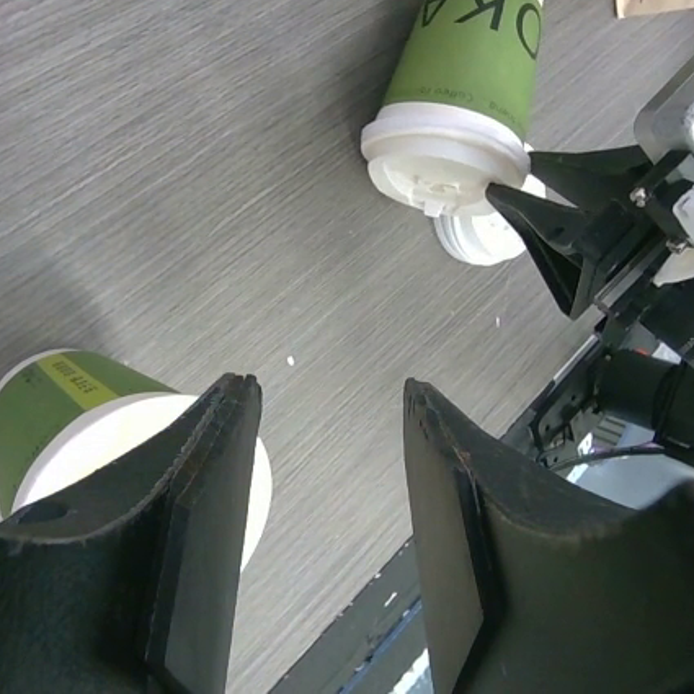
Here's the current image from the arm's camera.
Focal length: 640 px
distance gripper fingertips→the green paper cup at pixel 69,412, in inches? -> ~4.0 in
